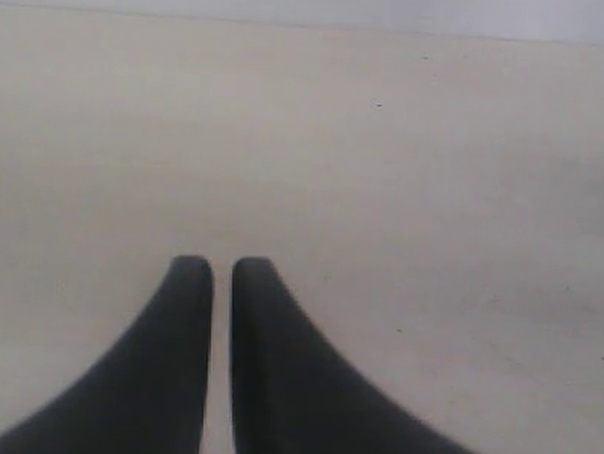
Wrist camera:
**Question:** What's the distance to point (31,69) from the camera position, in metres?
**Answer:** 0.595 m

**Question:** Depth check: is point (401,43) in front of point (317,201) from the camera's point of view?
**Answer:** Nope

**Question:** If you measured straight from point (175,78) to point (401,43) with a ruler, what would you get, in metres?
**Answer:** 0.211 m

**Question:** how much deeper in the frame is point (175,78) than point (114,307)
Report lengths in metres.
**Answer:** 0.207 m

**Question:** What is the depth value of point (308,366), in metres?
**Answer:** 0.092 m

